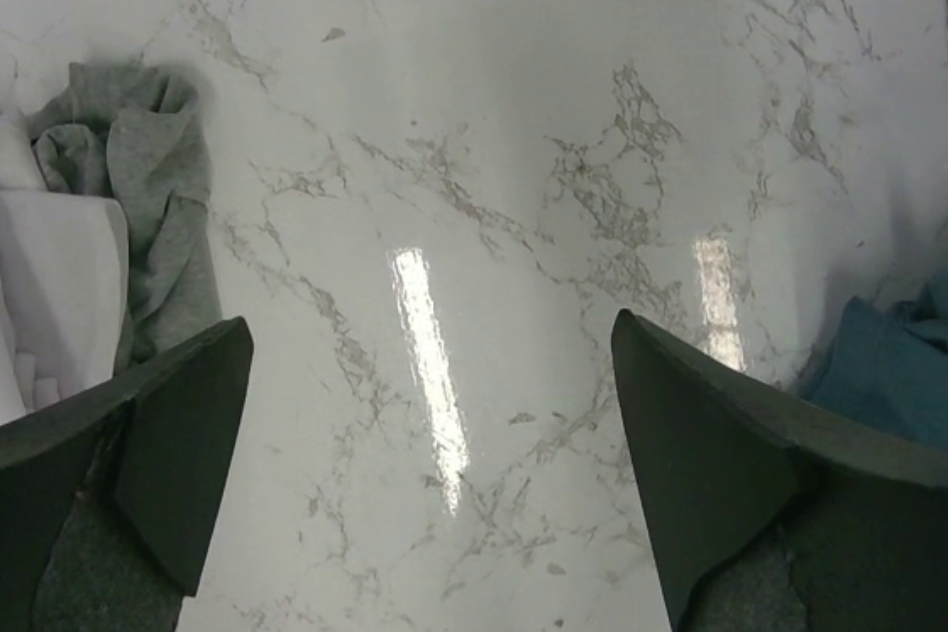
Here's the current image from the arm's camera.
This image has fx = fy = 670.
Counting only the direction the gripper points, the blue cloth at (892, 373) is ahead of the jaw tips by 6.2 centimeters.
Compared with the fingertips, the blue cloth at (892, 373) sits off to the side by 20.4 centimeters right.
